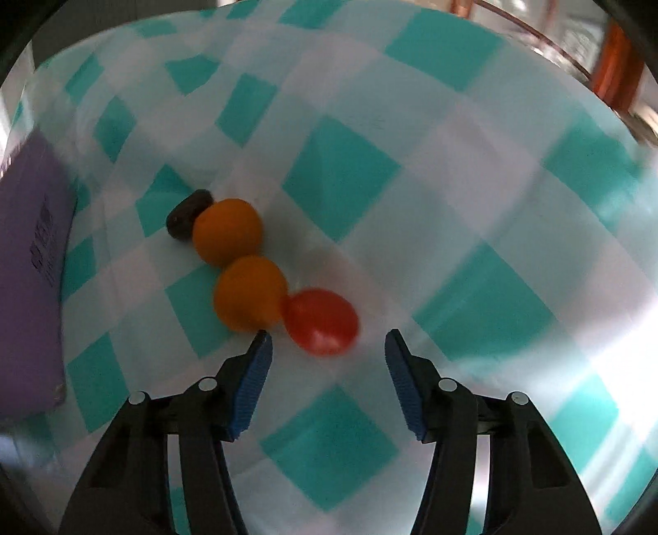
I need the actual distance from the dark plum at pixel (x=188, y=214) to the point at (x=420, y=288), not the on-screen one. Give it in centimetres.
about 14.1 centimetres
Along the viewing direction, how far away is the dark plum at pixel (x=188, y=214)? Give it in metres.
about 0.136 metres
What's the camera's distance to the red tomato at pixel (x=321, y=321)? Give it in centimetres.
about 11.2 centimetres
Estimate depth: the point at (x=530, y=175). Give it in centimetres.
about 8.7 centimetres
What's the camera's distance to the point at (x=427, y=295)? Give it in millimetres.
about 121 millimetres
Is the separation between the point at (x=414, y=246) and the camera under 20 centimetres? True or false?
true
